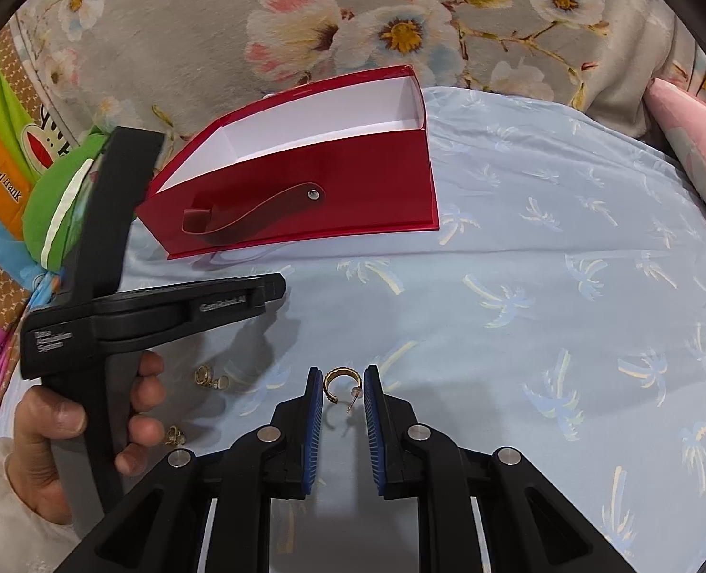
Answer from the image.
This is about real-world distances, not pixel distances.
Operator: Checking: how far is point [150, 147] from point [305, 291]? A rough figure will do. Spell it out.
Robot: one hundred fifty millimetres
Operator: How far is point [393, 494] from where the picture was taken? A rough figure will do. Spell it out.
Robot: sixty-three millimetres
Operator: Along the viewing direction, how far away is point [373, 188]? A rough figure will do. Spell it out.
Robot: two hundred twenty-five millimetres
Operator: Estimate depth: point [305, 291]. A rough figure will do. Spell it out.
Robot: two hundred twenty-two millimetres
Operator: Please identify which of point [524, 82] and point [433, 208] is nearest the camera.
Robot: point [433, 208]
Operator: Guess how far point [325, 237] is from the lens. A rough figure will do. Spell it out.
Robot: two hundred seventy millimetres
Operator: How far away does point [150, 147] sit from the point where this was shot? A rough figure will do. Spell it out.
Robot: one hundred one millimetres
